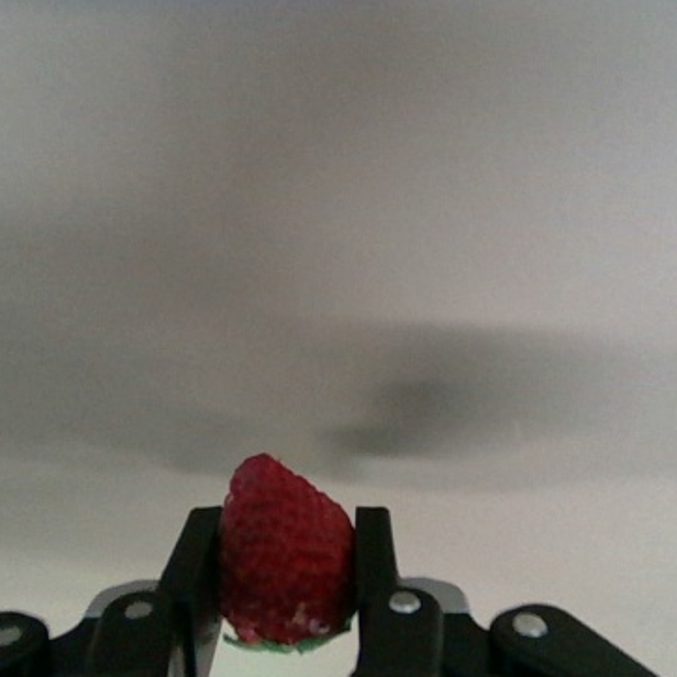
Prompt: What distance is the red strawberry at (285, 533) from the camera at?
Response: 13.3 cm

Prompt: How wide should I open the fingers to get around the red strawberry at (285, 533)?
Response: 2.5 cm

